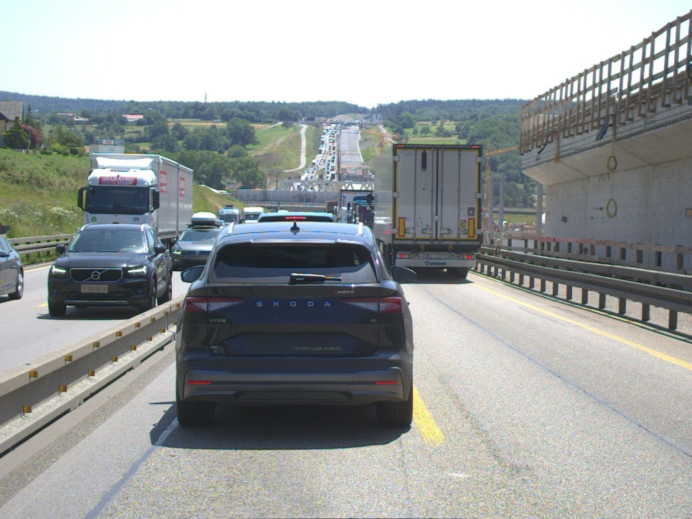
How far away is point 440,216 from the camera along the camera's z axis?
42.9 m

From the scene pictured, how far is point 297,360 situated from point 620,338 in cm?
1211

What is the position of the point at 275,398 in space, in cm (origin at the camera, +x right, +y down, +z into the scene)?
(-49, 97, 1035)

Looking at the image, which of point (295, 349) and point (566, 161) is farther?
point (566, 161)

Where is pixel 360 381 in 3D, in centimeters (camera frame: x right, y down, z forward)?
(10, 84, 1035)

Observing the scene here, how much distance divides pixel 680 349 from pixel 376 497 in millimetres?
11928

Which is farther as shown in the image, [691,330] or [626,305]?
[626,305]

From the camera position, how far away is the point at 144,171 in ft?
181

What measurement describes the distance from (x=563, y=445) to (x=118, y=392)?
16.7 feet

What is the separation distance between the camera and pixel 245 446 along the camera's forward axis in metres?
10.6

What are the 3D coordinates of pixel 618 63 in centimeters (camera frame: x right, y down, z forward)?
(805, -574, 4377)

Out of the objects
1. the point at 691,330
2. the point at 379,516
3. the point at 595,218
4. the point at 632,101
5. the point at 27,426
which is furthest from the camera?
the point at 595,218

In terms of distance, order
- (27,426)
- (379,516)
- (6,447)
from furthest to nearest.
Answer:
(27,426)
(6,447)
(379,516)

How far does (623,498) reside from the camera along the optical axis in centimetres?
861

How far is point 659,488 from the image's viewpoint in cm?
903

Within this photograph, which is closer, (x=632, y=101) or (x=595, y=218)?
(x=632, y=101)

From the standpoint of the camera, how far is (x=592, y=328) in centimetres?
2362

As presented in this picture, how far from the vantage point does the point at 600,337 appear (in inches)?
855

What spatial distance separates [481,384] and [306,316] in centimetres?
506

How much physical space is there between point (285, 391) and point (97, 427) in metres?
2.04

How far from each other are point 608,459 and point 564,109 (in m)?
43.6

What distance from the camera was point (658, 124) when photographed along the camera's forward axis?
126 feet

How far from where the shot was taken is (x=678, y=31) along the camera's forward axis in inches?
1414
